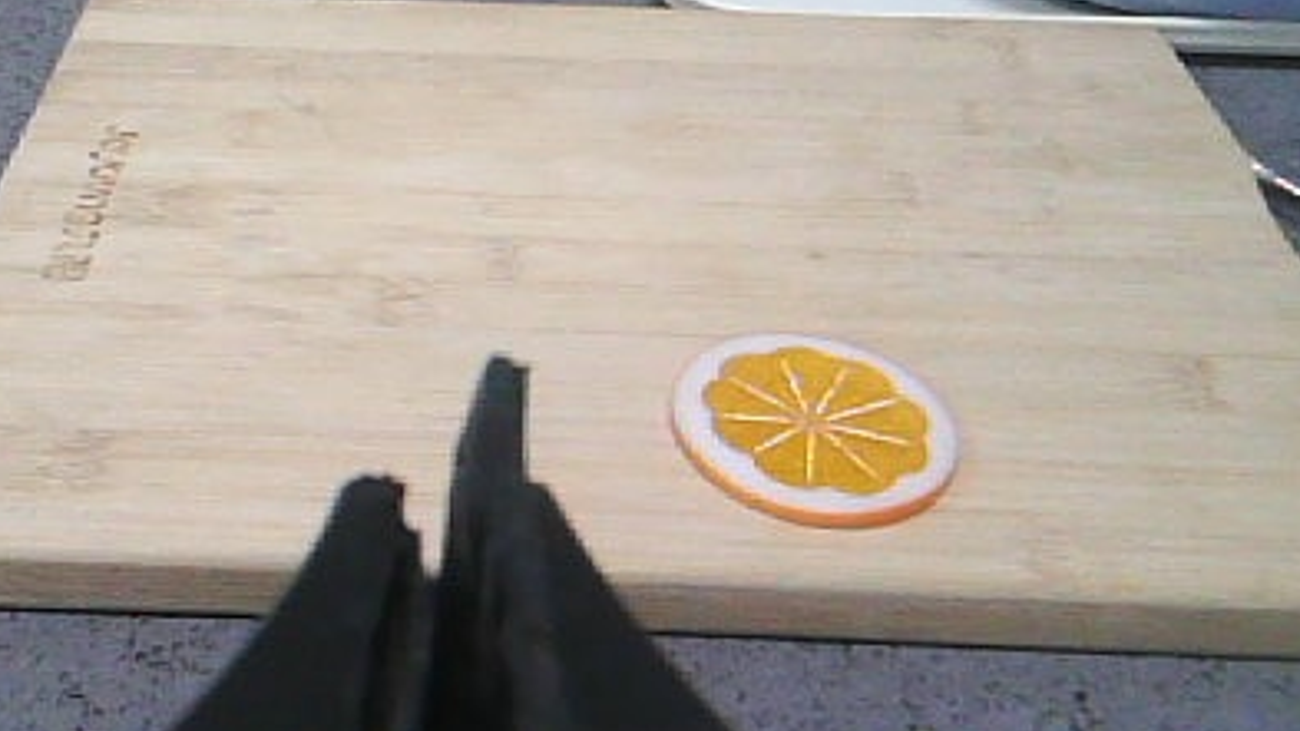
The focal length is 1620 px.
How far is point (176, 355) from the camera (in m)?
0.359
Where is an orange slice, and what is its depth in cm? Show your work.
Pixel: (815, 431)
Opposite edges: (677, 392), (951, 470)
Size in the image = √((951 - 677)² + (470 - 392)²) = 285 px
Real size ≈ 5.7 cm
Depth = focal length · real size / size in the image = 1620 · 5.7 / 285 = 32.4 cm
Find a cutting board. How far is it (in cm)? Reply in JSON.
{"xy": [272, 219], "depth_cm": 40.6}
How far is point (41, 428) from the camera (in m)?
0.339
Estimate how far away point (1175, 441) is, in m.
0.344
